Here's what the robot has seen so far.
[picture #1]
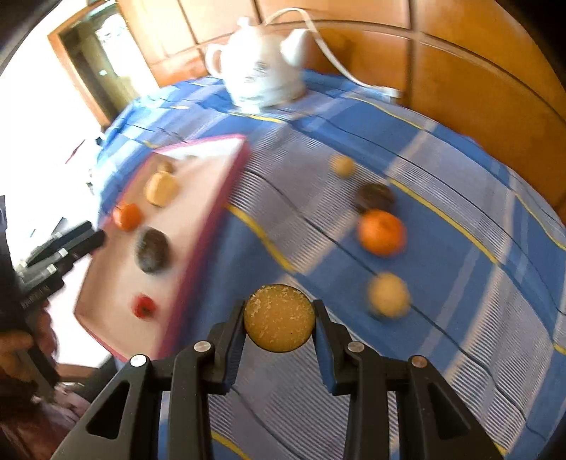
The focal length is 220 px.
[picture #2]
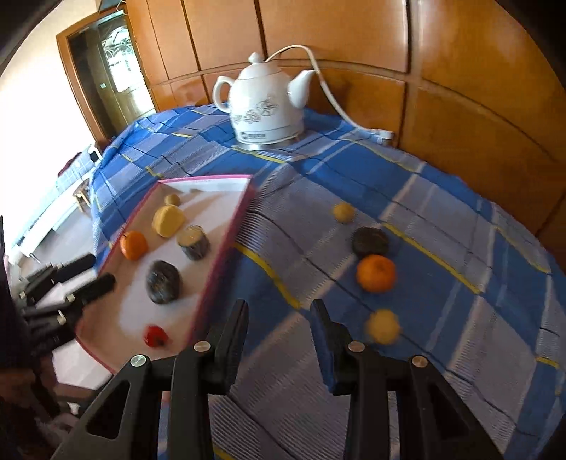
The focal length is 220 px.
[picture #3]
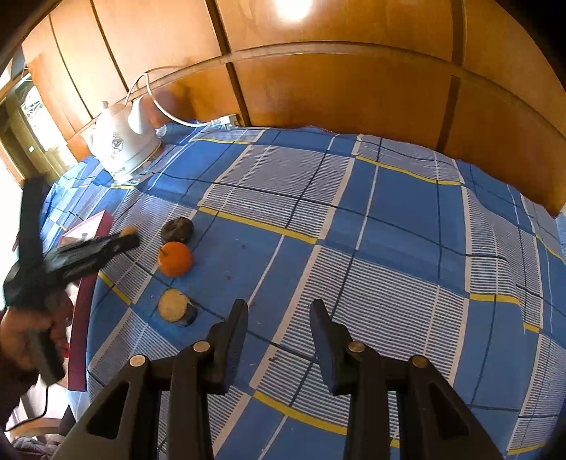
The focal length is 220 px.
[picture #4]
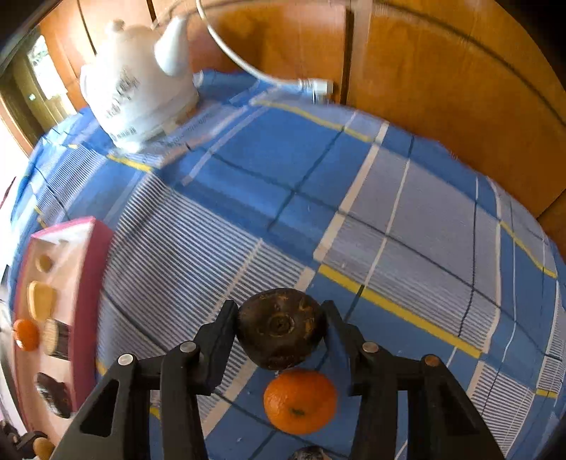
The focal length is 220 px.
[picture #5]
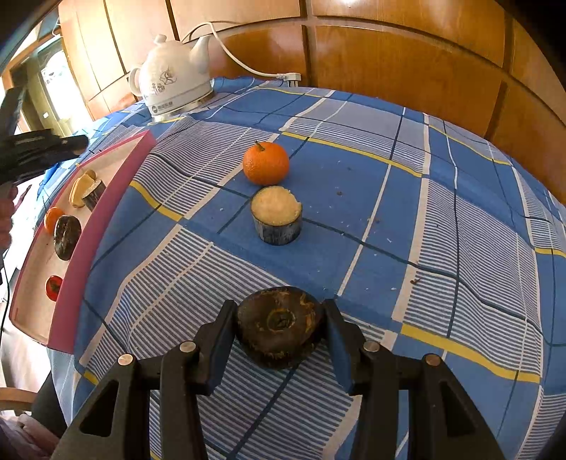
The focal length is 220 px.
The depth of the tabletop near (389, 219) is 0.152 metres.
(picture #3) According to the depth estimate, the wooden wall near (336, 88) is 0.277 metres from the camera.
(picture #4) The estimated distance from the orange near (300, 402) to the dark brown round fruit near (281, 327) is 0.040 metres.
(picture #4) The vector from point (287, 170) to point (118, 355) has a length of 0.196 metres.
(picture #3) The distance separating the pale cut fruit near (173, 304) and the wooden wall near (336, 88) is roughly 0.379 metres.
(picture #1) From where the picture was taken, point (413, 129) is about 0.256 metres away.
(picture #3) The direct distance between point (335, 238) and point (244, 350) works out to 0.139 metres.
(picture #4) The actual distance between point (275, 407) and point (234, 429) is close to 0.048 metres.
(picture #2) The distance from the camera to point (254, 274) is 0.212 metres.
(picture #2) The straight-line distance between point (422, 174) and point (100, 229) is 0.597 metres.
